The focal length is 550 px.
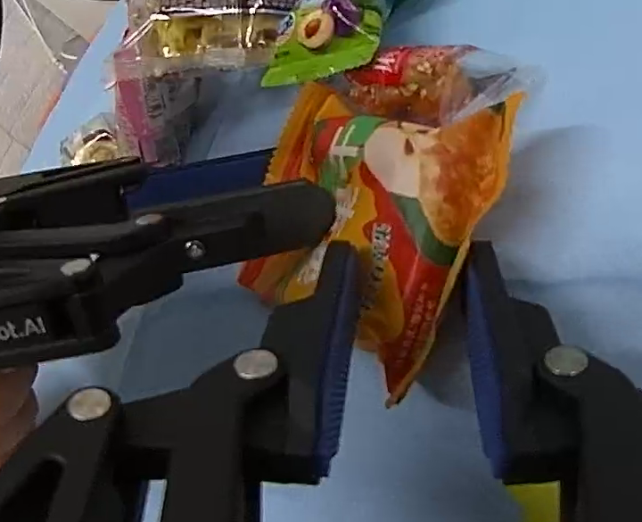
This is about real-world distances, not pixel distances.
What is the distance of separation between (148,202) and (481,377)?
0.421 ft

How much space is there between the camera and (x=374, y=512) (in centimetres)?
12.4

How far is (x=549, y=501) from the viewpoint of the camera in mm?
98

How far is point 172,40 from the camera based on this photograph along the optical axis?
19.7cm

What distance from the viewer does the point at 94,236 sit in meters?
0.121

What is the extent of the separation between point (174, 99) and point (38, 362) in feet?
0.534

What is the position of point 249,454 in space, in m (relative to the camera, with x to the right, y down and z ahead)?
(-0.011, 0.028, 0.074)

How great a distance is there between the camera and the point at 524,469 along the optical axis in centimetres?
7.0

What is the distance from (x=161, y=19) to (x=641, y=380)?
0.197 m

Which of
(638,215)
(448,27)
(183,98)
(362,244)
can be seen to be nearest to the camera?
(638,215)

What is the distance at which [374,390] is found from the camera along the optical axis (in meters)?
0.137

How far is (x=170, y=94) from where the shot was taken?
23.4 cm

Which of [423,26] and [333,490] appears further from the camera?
[423,26]

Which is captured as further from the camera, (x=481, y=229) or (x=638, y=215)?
(x=481, y=229)

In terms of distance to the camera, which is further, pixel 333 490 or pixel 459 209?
pixel 333 490

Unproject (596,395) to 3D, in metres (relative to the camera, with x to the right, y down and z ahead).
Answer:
(0.038, 0.021, 0.071)

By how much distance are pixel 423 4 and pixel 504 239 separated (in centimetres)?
10.8

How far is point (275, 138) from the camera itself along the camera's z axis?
212 mm

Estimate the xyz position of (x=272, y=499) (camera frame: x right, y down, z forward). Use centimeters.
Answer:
(-1.5, 6.8, 14.6)

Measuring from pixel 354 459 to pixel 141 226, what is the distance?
0.076 meters

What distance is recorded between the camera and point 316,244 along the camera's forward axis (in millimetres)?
146

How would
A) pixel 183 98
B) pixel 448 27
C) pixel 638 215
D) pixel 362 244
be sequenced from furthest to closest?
1. pixel 183 98
2. pixel 448 27
3. pixel 362 244
4. pixel 638 215

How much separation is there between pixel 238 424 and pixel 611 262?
0.272 ft
